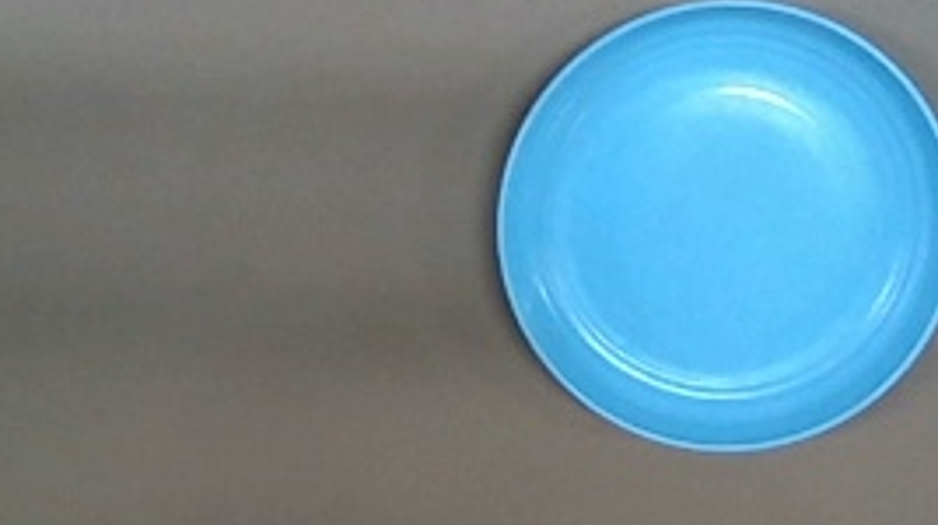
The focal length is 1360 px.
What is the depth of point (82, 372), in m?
0.63
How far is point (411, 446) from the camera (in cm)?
63.0
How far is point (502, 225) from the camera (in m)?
0.58
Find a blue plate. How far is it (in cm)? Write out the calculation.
Pixel: (733, 187)
Edge pixels: (729, 1), (729, 449)
Size in the image = 449 - 1 = 448 px
True size: about 19.7 cm
Distance from the camera = focal length * true size / size in the image = 1360 * 19.7 / 448 = 59.8 cm
